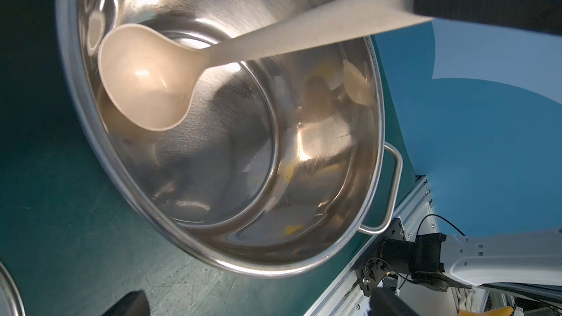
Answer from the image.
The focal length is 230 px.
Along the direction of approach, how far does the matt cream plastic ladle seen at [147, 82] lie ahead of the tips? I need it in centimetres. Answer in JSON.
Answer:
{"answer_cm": 14.8}
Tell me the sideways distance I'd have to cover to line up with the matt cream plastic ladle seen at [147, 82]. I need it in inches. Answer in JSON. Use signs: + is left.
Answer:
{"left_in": 3.9}
